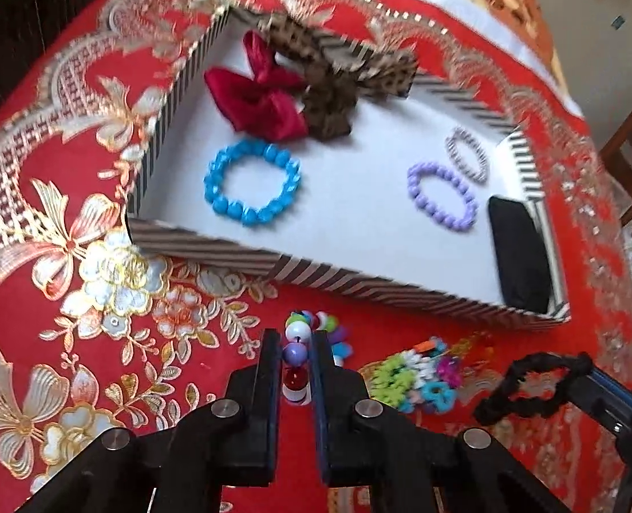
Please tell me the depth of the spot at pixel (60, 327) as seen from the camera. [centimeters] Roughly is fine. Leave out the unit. 15
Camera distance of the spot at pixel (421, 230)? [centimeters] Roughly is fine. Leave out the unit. 26
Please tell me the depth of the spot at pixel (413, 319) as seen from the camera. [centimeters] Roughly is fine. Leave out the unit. 23
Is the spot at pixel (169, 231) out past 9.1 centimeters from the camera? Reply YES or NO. YES.
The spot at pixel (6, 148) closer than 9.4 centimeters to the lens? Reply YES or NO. NO.
